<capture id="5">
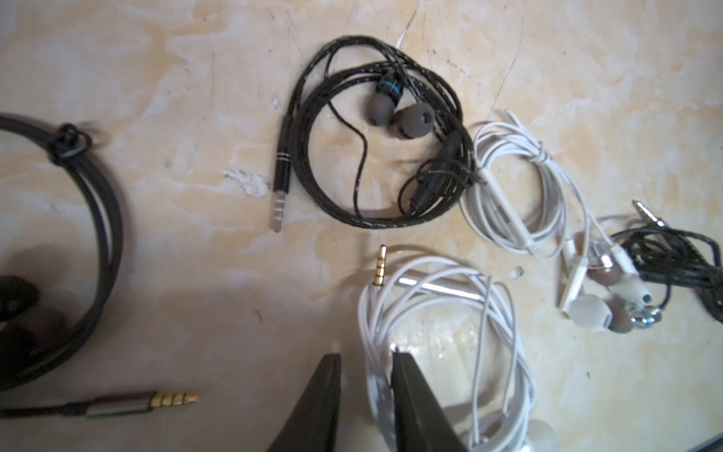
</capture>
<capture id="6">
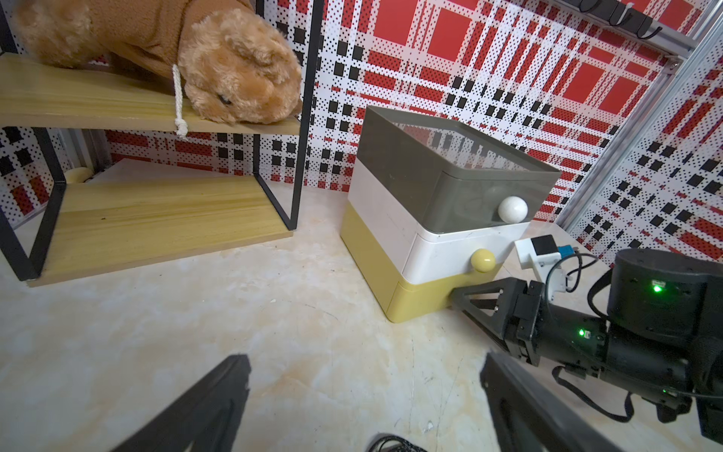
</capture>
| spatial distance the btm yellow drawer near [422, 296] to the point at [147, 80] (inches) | 17.7 |
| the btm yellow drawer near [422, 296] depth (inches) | 13.0 |
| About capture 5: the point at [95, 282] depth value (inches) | 3.3 |
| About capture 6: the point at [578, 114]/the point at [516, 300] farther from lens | point at [578, 114] |
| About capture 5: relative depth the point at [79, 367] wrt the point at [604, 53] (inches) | -2.8 |
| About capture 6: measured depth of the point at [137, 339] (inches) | 10.1 |
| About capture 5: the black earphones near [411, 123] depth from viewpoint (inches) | 3.8 |
